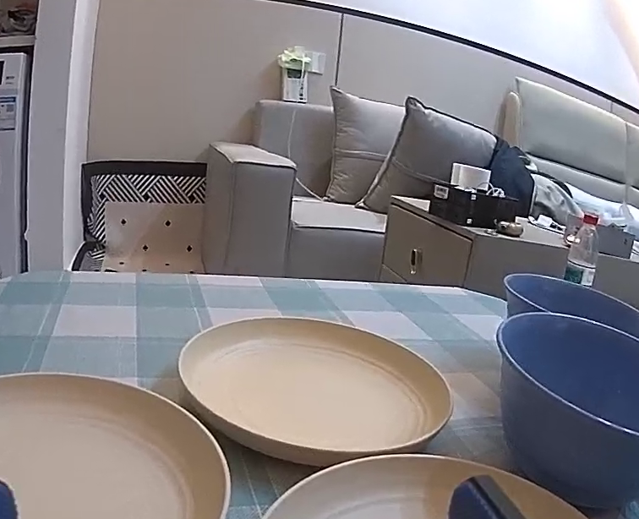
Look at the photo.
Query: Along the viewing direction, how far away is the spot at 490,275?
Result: 104.2 cm
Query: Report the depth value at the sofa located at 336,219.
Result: 173.1 cm
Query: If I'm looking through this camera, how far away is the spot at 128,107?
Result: 202.8 cm
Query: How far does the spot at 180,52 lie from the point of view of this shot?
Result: 202.5 cm
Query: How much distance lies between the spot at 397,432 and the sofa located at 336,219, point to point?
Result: 140.7 cm
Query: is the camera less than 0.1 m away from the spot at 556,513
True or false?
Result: false
